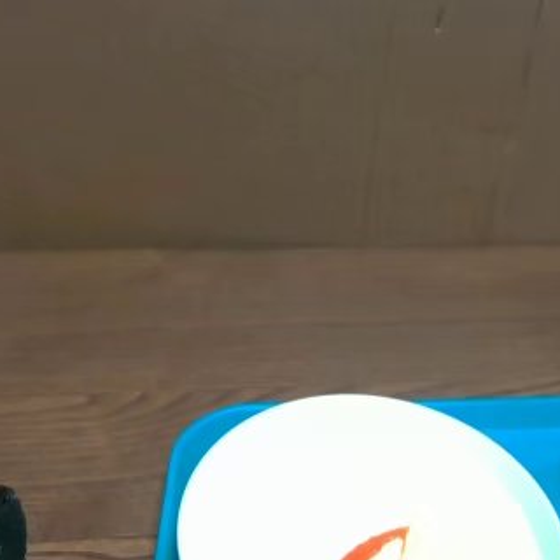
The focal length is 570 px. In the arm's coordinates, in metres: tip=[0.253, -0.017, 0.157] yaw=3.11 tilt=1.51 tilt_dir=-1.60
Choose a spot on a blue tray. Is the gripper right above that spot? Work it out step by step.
Blue tray: pixel (548, 427)
Going straight down, the gripper lands: below the image
Error right in the image ~ 0.171 m
Error up in the image ~ 0.222 m
Image right, in the arm's axes = (cos(yaw), sin(yaw)) = (cos(3.11), sin(3.11)) = (-1.000, 0.032)
Image up, in the arm's axes = (-sin(yaw), cos(yaw)) = (-0.032, -1.000)
Move = error right * image right + error up * image up = 0.171 * (-1.000, 0.032) + 0.222 * (-0.032, -1.000) = (-0.178, -0.217) m
New position = tip + move = (0.253, -0.017) + (-0.178, -0.217) = (0.075, -0.234) m
Length of the move = sqrt((-0.178)**2 + (-0.217)**2) = 0.281 m
Lined up (within 0.02 m)? 0.281 >= 0.02, so no
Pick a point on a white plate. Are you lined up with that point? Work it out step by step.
White plate: pixel (342, 469)
Going straight down, the gripper lands: below the image
Error right in the image ~ 0.032 m
Error up in the image ~ 0.175 m
Image right, in the arm's axes = (cos(yaw), sin(yaw)) = (cos(3.11), sin(3.11)) = (-1.000, 0.032)
Image up, in the arm's axes = (-sin(yaw), cos(yaw)) = (-0.032, -1.000)
Move = error right * image right + error up * image up = 0.032 * (-1.000, 0.032) + 0.175 * (-0.032, -1.000) = (-0.038, -0.174) m
New position = tip + move = (0.253, -0.017) + (-0.038, -0.174) = (0.215, -0.191) m
Length of the move = sqrt((-0.038)**2 + (-0.174)**2) = 0.178 m
Lined up (within 0.02 m)? 0.178 >= 0.02, so no
